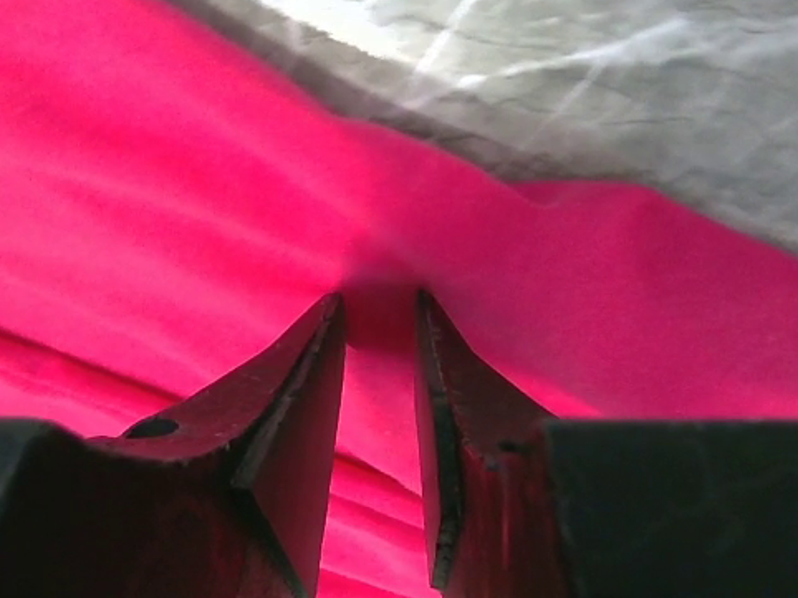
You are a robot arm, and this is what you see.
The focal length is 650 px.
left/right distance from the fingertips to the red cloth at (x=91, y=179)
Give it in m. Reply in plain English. The left/right displacement of the red cloth at (x=91, y=179) relative to the tool tip is 0.061 m left.
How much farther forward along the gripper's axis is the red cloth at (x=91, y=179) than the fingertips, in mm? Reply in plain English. The gripper's remaining advance to be level with the red cloth at (x=91, y=179) is 15 mm.
